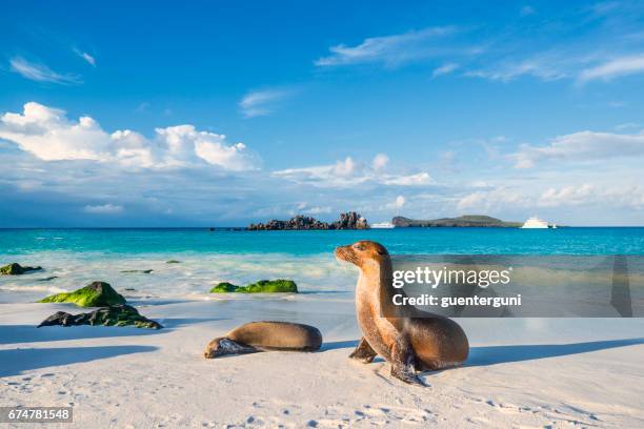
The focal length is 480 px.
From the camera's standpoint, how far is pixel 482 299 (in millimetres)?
8656

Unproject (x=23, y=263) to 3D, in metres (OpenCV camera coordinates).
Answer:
(-18.35, 3.01, 29.67)

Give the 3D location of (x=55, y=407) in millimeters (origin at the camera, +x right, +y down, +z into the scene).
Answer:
(-2437, 1764, 4406)

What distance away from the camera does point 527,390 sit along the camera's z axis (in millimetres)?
5039

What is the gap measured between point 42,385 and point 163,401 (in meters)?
1.46

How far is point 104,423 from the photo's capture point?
4.08 m

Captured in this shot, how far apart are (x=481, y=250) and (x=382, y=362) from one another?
45.2 m

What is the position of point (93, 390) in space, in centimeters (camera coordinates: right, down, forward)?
(-232, 178, 488)

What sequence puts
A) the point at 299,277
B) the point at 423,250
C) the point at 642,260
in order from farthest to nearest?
the point at 423,250 → the point at 642,260 → the point at 299,277

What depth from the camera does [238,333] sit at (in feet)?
22.3

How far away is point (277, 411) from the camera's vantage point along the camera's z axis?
4.36 metres

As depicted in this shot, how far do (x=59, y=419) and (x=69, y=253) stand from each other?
4048cm

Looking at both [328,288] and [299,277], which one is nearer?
[328,288]

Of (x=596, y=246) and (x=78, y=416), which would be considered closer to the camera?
(x=78, y=416)

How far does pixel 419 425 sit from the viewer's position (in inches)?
161

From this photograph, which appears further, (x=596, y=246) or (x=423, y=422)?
(x=596, y=246)

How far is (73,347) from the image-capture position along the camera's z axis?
6820 millimetres

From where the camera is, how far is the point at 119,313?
29.1 ft

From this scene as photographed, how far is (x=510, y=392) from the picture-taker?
4949 mm

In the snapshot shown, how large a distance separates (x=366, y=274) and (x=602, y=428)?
9.23ft

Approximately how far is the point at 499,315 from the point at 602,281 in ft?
41.7

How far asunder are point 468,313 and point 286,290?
263 inches

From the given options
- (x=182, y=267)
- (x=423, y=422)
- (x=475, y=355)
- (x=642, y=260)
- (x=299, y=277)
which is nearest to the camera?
(x=423, y=422)
